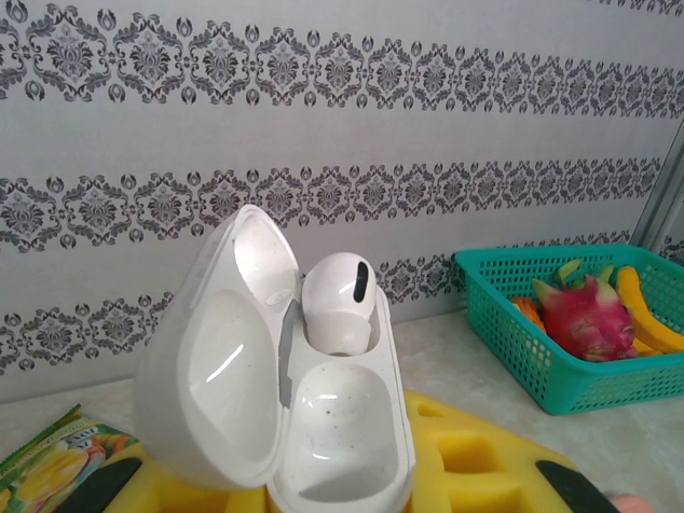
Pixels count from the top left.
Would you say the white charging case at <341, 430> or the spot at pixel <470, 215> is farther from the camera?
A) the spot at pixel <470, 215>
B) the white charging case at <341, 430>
A) the spot at pixel <470, 215>
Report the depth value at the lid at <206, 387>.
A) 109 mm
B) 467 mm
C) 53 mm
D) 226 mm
C) 53 mm
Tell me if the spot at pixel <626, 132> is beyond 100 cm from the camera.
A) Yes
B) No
B) No
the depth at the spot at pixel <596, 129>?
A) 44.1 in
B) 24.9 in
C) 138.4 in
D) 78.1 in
B) 24.9 in
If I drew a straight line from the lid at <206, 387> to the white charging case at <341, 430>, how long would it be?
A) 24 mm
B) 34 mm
A) 24 mm
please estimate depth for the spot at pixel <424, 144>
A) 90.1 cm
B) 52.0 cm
B) 52.0 cm
